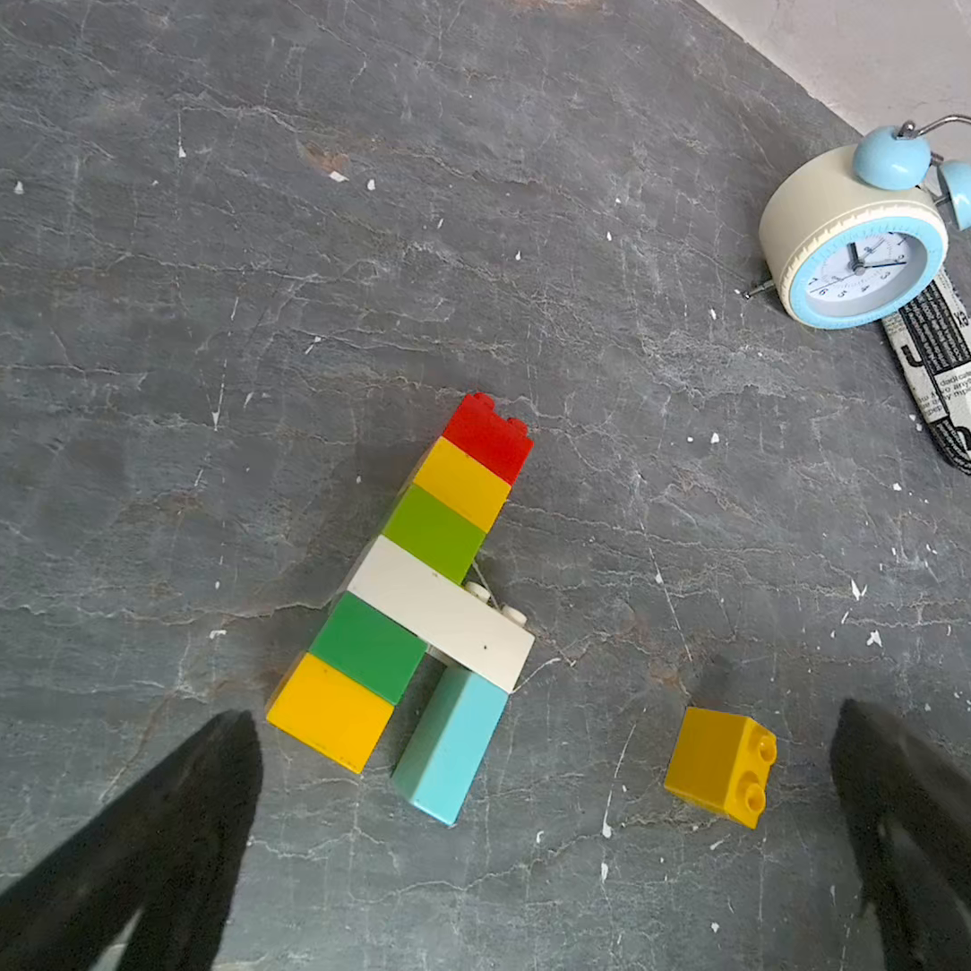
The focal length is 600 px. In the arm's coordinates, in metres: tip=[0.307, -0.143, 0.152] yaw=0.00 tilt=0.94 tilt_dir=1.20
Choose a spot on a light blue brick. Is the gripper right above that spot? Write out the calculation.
Light blue brick: pixel (452, 743)
Where the gripper would land: (393, 712)
Gap right in the picture: about 0.019 m
Gap up in the picture: about -0.009 m
Picture right, in the arm's axes = (cos(yaw), sin(yaw)) = (cos(0.00), sin(0.00)) = (1.000, 0.000)
Picture up, in the arm's axes = (-sin(yaw), cos(yaw)) = (0.000, 1.000)
Move = gap right * picture right + gap up * picture up = 0.019 * (1.000, 0.000) + (-0.009) * (0.000, 1.000) = (0.019, -0.009) m
New position = tip + move = (0.307, -0.143) + (0.019, -0.009) = (0.326, -0.152) m
Distance to move = sqrt(0.019^2 + (-0.009)^2) = 0.021 m
Lined up (within 0.02 m)? 0.021 >= 0.02, so no
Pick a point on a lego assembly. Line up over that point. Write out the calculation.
Lego assembly: pixel (425, 577)
Where the gripper would land: (393, 712)
Gap right in the picture: about 0.007 m
Gap up in the picture: about 0.038 m
Picture right, in the arm's axes = (cos(yaw), sin(yaw)) = (cos(0.00), sin(0.00)) = (1.000, 0.000)
Picture up, in the arm's axes = (-sin(yaw), cos(yaw)) = (0.000, 1.000)
Move = gap right * picture right + gap up * picture up = 0.007 * (1.000, 0.000) + 0.038 * (0.000, 1.000) = (0.007, 0.038) m
New position = tip + move = (0.307, -0.143) + (0.007, 0.038) = (0.314, -0.105) m
Distance to move = sqrt(0.007^2 + 0.038^2) = 0.039 m
Lined up before the move (within 0.02 m)? 0.039 >= 0.02, so no
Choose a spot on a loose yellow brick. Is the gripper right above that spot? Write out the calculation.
Loose yellow brick: pixel (723, 766)
Where the gripper would land: (393, 712)
Gap right in the picture: about 0.124 m
Gap up in the picture: about -0.021 m
Picture right, in the arm's axes = (cos(yaw), sin(yaw)) = (cos(0.00), sin(0.00)) = (1.000, 0.000)
Picture up, in the arm's axes = (-sin(yaw), cos(yaw)) = (0.000, 1.000)
Move = gap right * picture right + gap up * picture up = 0.124 * (1.000, 0.000) + (-0.021) * (0.000, 1.000) = (0.124, -0.021) m
New position = tip + move = (0.307, -0.143) + (0.124, -0.021) = (0.431, -0.164) m
Distance to move = sqrt(0.124^2 + (-0.021)^2) = 0.126 m
Lined up (within 0.02 m)? 0.126 >= 0.02, so no
